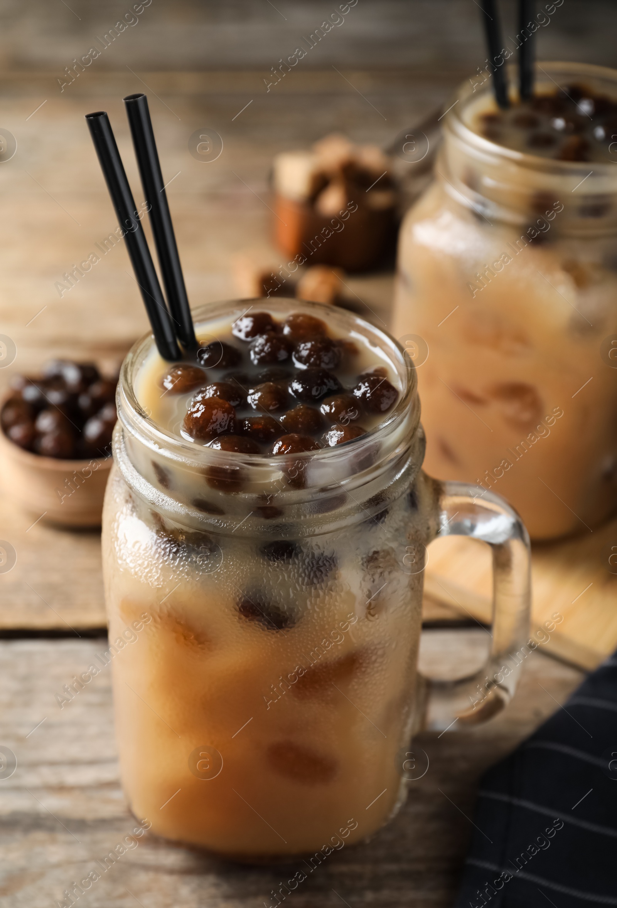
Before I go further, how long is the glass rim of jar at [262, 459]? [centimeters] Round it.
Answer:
7
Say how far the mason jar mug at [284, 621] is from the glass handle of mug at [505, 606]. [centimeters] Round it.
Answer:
7
